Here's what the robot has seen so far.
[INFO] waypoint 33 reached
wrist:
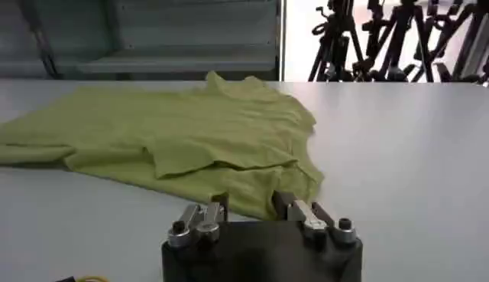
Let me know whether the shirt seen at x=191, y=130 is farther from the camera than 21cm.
yes

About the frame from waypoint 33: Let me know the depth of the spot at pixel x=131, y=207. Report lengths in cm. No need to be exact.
About 24cm from the camera.

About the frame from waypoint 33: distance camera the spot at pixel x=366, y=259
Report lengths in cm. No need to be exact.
It's 18cm away.

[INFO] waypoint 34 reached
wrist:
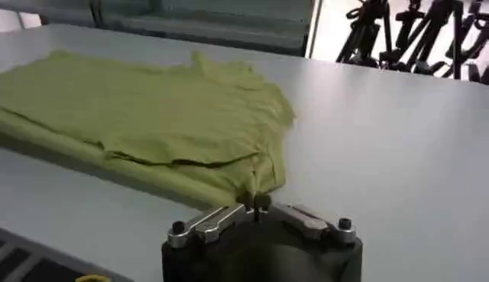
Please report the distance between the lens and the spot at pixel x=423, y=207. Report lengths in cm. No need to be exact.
Close to 25cm.

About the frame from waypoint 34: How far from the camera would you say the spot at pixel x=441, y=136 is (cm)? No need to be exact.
36cm.

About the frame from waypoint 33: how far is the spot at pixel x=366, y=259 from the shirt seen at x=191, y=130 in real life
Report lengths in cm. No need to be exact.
About 27cm.

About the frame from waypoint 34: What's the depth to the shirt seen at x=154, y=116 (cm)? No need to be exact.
35cm, roughly.

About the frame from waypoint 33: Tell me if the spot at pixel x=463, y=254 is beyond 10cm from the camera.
yes

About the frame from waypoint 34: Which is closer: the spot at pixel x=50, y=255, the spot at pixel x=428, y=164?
Should be the spot at pixel x=50, y=255.

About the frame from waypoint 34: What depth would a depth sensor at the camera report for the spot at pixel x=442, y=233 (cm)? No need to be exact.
22cm or so.

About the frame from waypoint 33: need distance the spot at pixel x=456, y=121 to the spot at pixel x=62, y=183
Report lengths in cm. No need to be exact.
About 53cm, straight-line.

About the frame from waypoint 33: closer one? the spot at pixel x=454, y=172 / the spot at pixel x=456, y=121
The spot at pixel x=454, y=172 is nearer the lens.

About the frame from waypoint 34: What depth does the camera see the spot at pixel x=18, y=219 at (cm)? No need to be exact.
Its depth is about 21cm.

